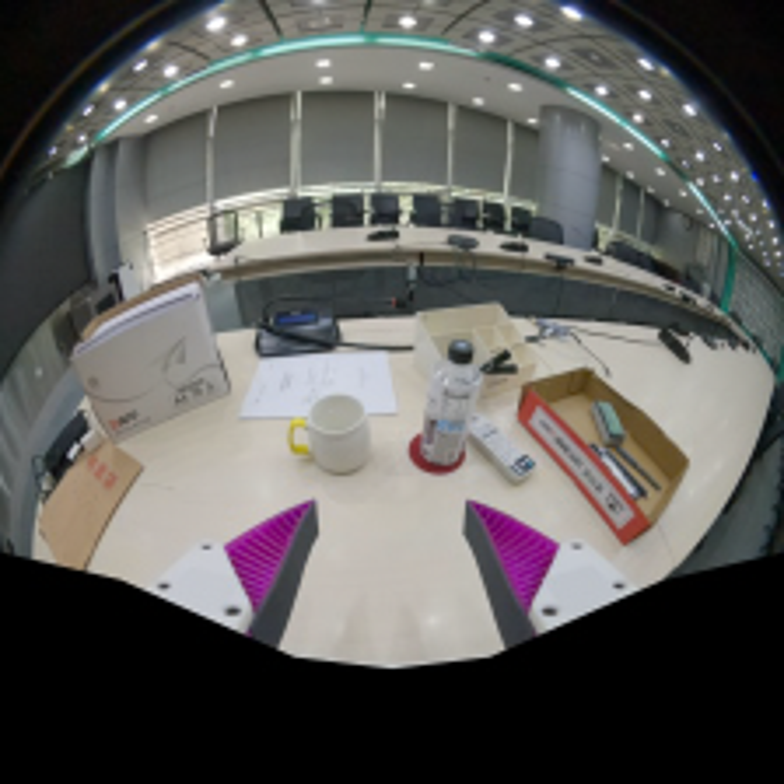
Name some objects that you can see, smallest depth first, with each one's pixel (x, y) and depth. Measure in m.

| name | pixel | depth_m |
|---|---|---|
| clear plastic bottle | [453, 390] | 0.357 |
| white remote control | [502, 453] | 0.440 |
| red cardboard box | [554, 411] | 0.451 |
| white mug | [337, 425] | 0.462 |
| white paper sheet | [281, 386] | 0.590 |
| white box | [488, 330] | 0.621 |
| office chair | [540, 229] | 2.909 |
| office chair | [299, 215] | 3.586 |
| office chair | [222, 232] | 3.649 |
| office chair | [383, 204] | 4.111 |
| office chair | [425, 208] | 4.137 |
| office chair | [463, 215] | 4.268 |
| office chair | [495, 218] | 4.697 |
| office chair | [519, 218] | 4.773 |

